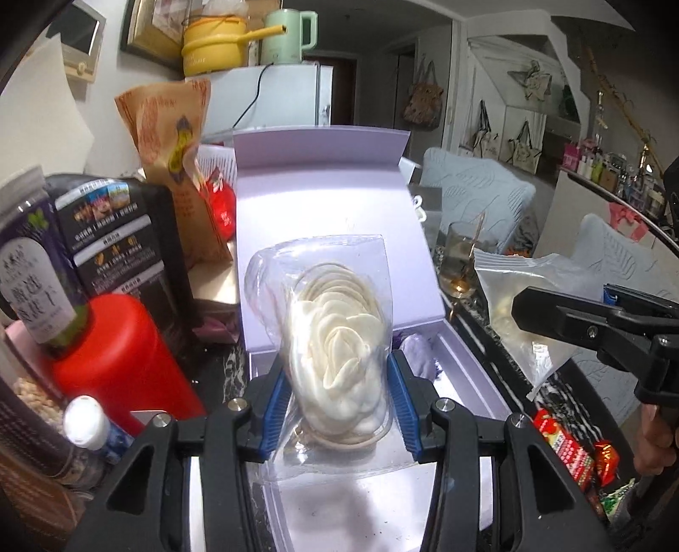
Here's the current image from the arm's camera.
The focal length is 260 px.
How far does the spot at 339,404 lie from the point of view of this shot? Tell me briefly. The depth is 0.085 m.
In this image, is the spot at 131,378 over 0.2 m away from the camera? (Y/N) N
Tell me: the spot at 363,177 or the spot at 508,317, which is nearer the camera? Tell me briefly. Should be the spot at 508,317.
How far away from the viewer does the spot at 458,249 sit? Tell me briefly. Close to 0.370 m.
What's the length of the vector from the spot at 363,177 to the spot at 339,404? Tell me briefly. Looks like 0.297 m.
Please verify whether the lens is less than 0.04 m from the spot at 543,336. (Y/N) N
